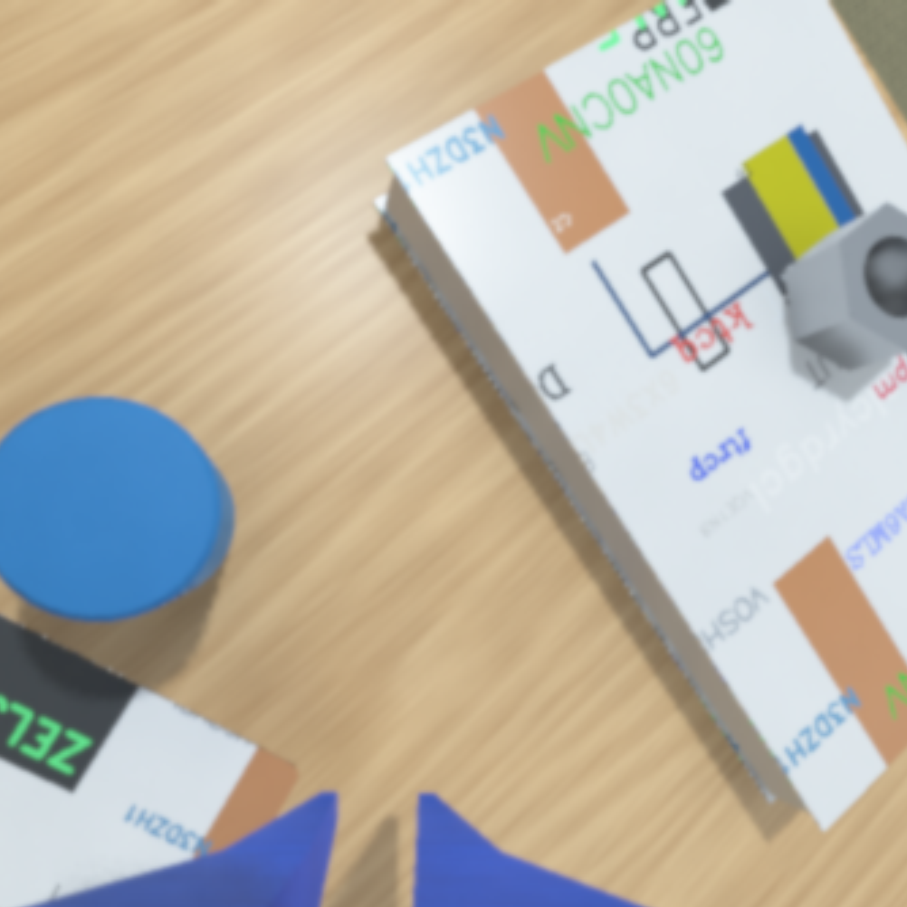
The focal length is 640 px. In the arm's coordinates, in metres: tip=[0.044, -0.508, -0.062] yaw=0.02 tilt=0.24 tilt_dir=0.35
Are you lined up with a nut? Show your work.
Nut: at (894, 283)
Going straight down, the gripper lands at: (364, 771)
Error right in the image ~ 0.134 m
Error up in the image ~ 0.124 m
Image right, in the arm's axes = (cos(yaw), sin(yaw)) = (cos(0.02), sin(0.02)) = (1.000, 0.020)
Image up, in the arm's axes = (-sin(yaw), cos(yaw)) = (-0.020, 1.000)
Move = error right * image right + error up * image up = 0.134 * (1.000, 0.020) + 0.124 * (-0.020, 1.000) = (0.132, 0.127) m
Target = tip + move = (0.044, -0.508) + (0.132, 0.127) = (0.176, -0.381) m
Distance to move = sqrt(0.132**2 + 0.127**2) = 0.183 m
Lined up (within 0.02 m)? 0.183 >= 0.02, so no
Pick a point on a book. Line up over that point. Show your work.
Book: at (704, 400)
Going straight down, the gripper lands at: (364, 771)
Error right in the image ~ 0.083 m
Error up in the image ~ 0.092 m
Image right, in the arm's axes = (cos(yaw), sin(yaw)) = (cos(0.02), sin(0.02)) = (1.000, 0.020)
Image up, in the arm's axes = (-sin(yaw), cos(yaw)) = (-0.020, 1.000)
Move = error right * image right + error up * image up = 0.083 * (1.000, 0.020) + 0.092 * (-0.020, 1.000) = (0.081, 0.094) m
Target = tip + move = (0.044, -0.508) + (0.081, 0.094) = (0.125, -0.414) m
Distance to move = sqrt(0.081**2 + 0.094**2) = 0.124 m
Lined up to begin with (within 0.02 m)? 0.124 >= 0.02, so no
